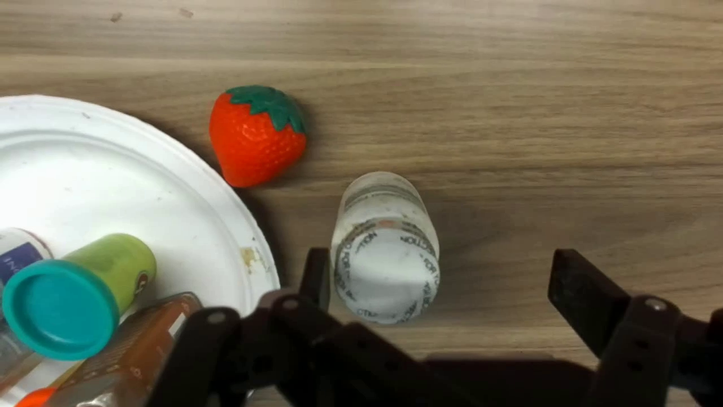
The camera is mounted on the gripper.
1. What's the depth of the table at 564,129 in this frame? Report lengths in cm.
I'd estimate 22.1 centimeters.
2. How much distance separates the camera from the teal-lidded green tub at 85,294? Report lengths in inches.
The teal-lidded green tub at 85,294 sits about 7.5 inches away.
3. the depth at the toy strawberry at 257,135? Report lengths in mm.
The camera is 180 millimeters from the toy strawberry at 257,135.
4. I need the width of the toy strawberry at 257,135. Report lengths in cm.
Around 4.4 centimeters, I'd say.
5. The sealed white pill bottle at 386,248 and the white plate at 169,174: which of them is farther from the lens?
My answer is the white plate.
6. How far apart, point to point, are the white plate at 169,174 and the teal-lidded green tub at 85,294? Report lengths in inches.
Close to 2.7 inches.
